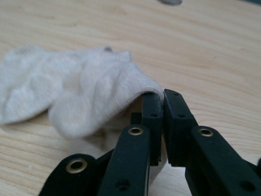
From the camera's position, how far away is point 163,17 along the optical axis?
10.44 inches

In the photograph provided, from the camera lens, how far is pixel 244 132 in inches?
6.13

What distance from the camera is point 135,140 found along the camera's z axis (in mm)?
64

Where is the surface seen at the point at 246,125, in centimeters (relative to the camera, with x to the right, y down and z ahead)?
(11.2, 2.7, 16.0)

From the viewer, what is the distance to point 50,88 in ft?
0.51

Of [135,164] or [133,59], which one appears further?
[133,59]

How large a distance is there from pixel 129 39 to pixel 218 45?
0.406 ft

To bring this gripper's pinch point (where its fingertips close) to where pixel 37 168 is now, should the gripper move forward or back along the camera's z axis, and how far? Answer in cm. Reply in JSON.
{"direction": "forward", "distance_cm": 1.8}

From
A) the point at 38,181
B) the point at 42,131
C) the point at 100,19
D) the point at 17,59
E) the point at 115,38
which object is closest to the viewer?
the point at 38,181

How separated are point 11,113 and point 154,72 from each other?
13.5 cm

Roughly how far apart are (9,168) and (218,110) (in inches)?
7.04

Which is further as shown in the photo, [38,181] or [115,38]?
[115,38]

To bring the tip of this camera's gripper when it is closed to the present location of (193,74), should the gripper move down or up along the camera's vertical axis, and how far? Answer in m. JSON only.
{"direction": "up", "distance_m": 0.033}

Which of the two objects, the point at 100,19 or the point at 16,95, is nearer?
the point at 16,95

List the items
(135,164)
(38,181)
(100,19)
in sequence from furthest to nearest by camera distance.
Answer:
(100,19) > (38,181) > (135,164)

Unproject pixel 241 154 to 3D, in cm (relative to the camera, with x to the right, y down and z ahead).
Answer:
(9.4, 4.8, 14.3)

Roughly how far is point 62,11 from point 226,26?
24.6 centimetres

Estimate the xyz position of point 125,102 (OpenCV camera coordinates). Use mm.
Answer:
(-3, 2, 95)

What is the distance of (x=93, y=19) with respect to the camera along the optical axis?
0.805 ft

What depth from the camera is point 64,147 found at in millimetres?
139

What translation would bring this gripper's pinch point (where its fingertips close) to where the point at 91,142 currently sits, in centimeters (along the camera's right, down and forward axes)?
(-4.7, 2.7, 2.5)

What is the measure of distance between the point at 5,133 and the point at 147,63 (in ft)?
0.47

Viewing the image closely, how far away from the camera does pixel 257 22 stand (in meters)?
0.28

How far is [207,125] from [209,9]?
0.775ft

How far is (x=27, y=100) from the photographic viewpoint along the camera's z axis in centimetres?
14.7

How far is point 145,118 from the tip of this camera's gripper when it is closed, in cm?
3.9

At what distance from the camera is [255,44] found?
244 millimetres
